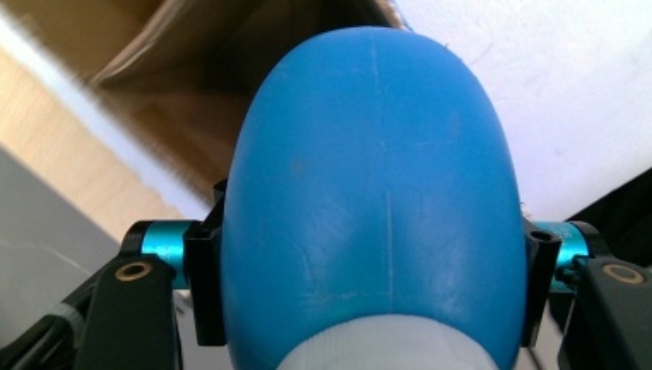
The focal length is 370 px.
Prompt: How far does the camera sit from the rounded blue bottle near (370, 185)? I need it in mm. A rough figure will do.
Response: 68 mm.

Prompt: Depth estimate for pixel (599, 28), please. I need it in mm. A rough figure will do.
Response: 271 mm.

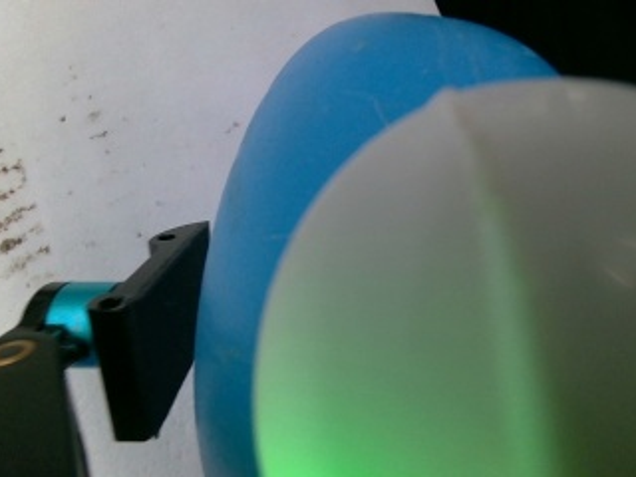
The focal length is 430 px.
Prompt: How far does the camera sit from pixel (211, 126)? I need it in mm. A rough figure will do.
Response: 215 mm.

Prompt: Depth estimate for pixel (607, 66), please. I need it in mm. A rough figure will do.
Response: 248 mm.

